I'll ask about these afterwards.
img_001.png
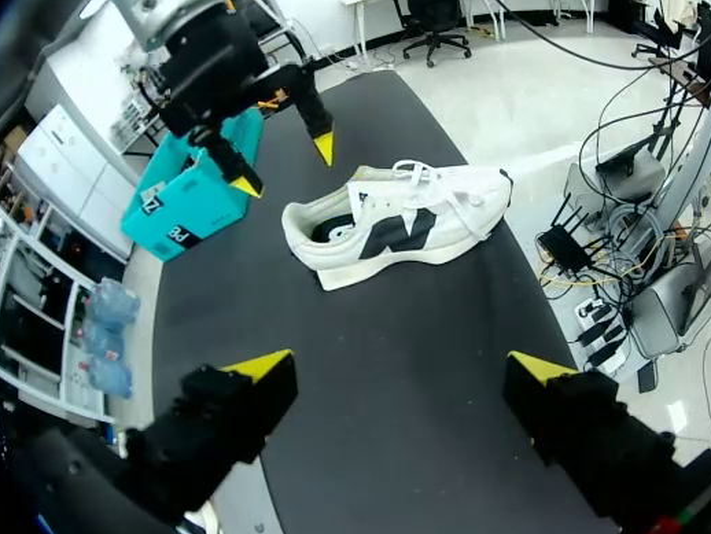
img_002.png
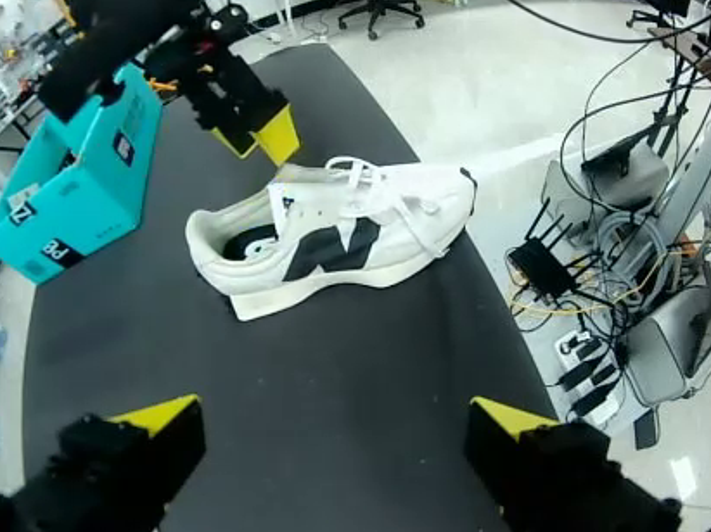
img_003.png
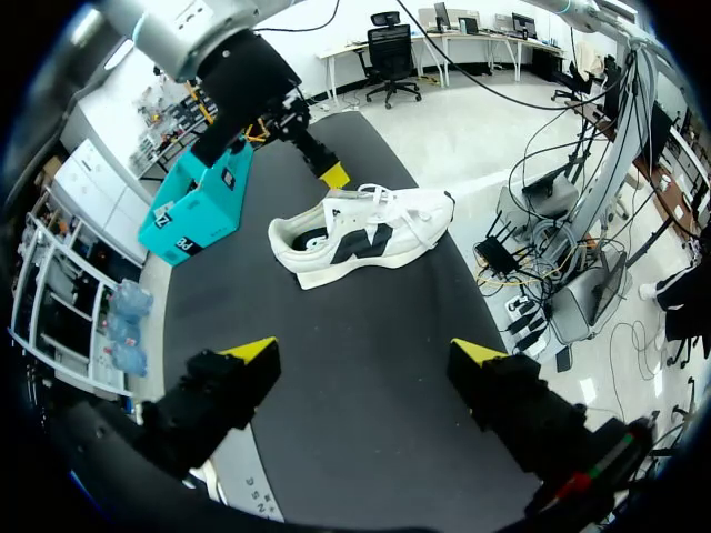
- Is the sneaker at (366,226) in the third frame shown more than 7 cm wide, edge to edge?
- Yes
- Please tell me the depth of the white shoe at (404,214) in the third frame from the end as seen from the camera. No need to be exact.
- I'd estimate 32 cm.
